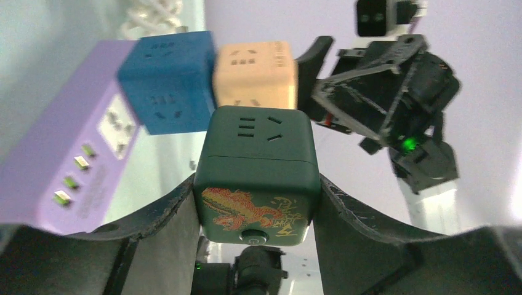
which direction does the beige plug cube @ (254, 79) need to be dragged to reach the dark blue cube @ (165, 72), right or left?
=> Left
Does the dark blue cube @ (165, 72) measure less than 4 cm in width?
=> No
